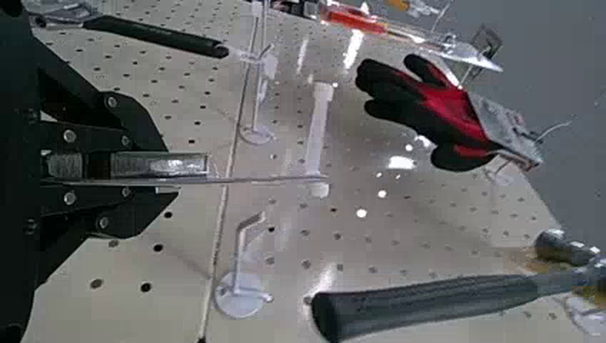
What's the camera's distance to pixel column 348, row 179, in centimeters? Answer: Maybe 32.5 cm.
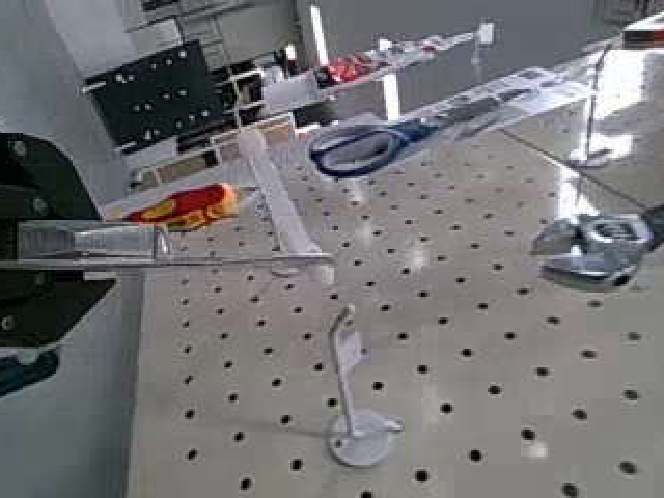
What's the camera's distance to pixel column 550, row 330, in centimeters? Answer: Maybe 27.9 cm.
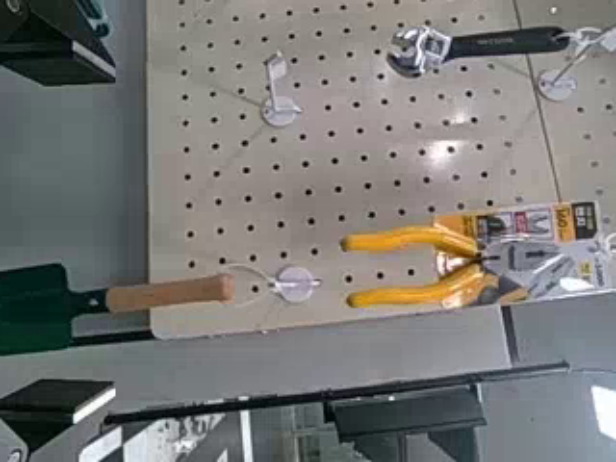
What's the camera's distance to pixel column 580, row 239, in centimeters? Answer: Maybe 31.0 cm.
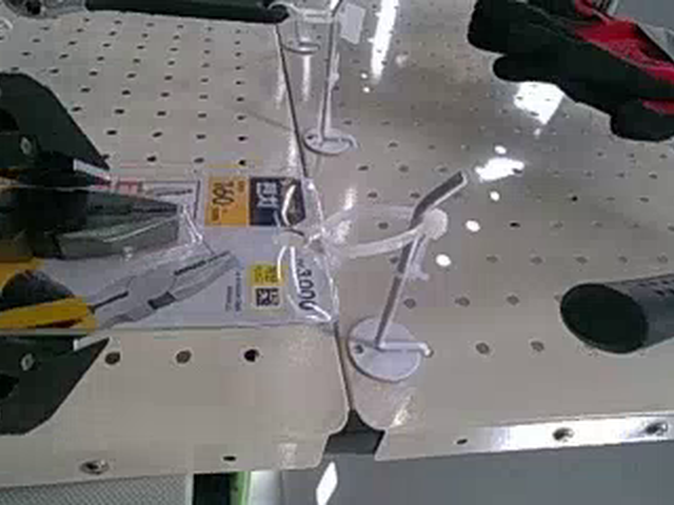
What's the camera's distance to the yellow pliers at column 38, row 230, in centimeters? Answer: Maybe 11.2 cm.
